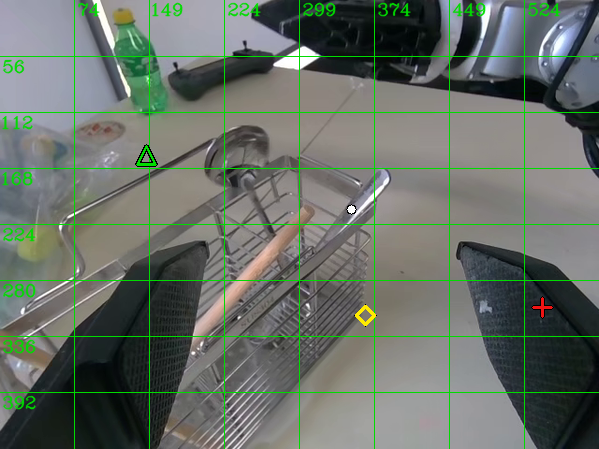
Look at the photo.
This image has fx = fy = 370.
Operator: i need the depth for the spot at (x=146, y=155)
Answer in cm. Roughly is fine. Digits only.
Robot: 54
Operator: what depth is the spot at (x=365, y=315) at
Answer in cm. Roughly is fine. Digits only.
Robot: 32
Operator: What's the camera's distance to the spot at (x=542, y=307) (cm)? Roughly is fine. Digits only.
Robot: 7
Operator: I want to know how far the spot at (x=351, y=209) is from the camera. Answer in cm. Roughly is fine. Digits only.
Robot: 22
